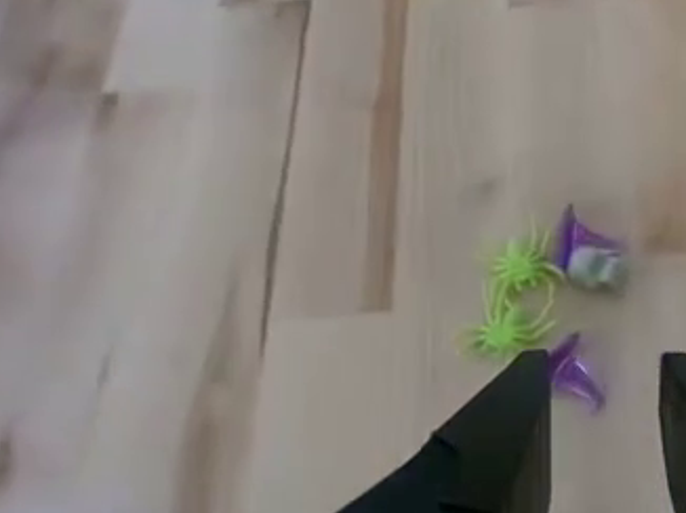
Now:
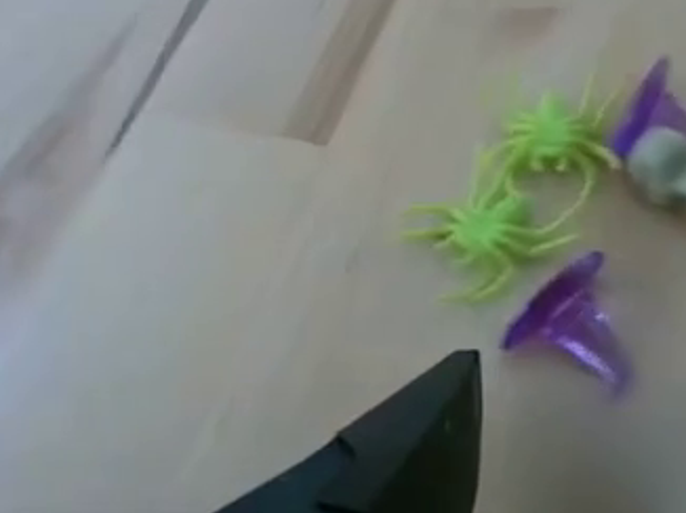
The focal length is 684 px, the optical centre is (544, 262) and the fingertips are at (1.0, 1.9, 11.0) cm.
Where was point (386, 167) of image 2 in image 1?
[432, 312]
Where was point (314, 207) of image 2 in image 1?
[399, 348]
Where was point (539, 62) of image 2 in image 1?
[496, 217]
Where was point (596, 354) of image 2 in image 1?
[584, 388]
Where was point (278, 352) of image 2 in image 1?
[413, 437]
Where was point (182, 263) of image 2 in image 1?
[336, 404]
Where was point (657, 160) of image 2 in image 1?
[585, 266]
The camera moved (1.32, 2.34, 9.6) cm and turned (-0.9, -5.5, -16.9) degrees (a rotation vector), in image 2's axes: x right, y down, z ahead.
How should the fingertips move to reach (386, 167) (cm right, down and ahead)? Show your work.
Same point in image 1: (432, 312)
Lens distortion: small
Corrected for the turn = (432, 312) rotated by (0.9, 5.5, 16.9) degrees = (490, 276)
Shift in y = 276 - 167 = 109 px
Pixels from centre = 276 - 262 = 14 px
Depth = (focal length * move down - pixels from centre * move ahead) / shift = (684 * 2.34 - 14 * 9.6) / 109 = (1600.56 - 134.4) / 109 = 1466.16 / 109 = 13.5 cm
Right of the camera = (x - centre x) * depth / focal length = (386 - 544) * 13.5 / 684 = -3.1 cm
Down from the camera = (y - centre y) * depth / focal length = (167 - 262) * 13.5 / 684 = -1.9 cm
From the fingertips = (right, down, depth) - fingertips = (-3.1, -1.9, 13.5) - (1.0, 1.9, 11.0) = (-4.1, -3.8, 2.5) cm
Would the fingertips close on that exact spot? no
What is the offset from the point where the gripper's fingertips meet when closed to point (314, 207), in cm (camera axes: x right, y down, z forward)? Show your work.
Same point in image 1: (399, 348)
Lens distortion: small
Corrected for the turn = (399, 348) rotated by (0.9, 5.5, 16.9) degrees = (449, 300)
Shift in x = 449 - 314 = 135 px
Pixels from centre = 449 - 544 = -95 px
Depth = (focal length * move right - pixels from centre * move ahead) / shift = (684 * 1.32 - (-95) * 9.6) / 135 = (902.88 - (-912)) / 135 = 1814.88 / 135 = 13.4 cm
Right of the camera = (x - centre x) * depth / focal length = (314 - 544) * 13.4 / 684 = -4.5 cm
Down from the camera = (y - centre y) * depth / focal length = (207 - 262) * 13.4 / 684 = -1.1 cm
From the fingertips = (right, down, depth) - fingertips = (-4.5, -1.1, 13.4) - (1.0, 1.9, 11.0) = (-5.5, -3.0, 2.4) cm
Would the fingertips close on that exact spot? no
